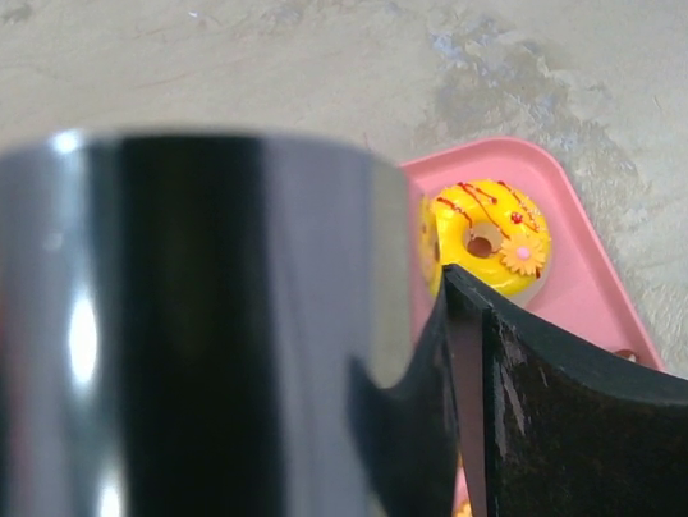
Measured sideways from the fingers, the position of the doughnut located at column 491, row 223 is 0.08 m to the right.
From the viewpoint of this photo, the doughnut located at column 491, row 223 is 0.27 m away.
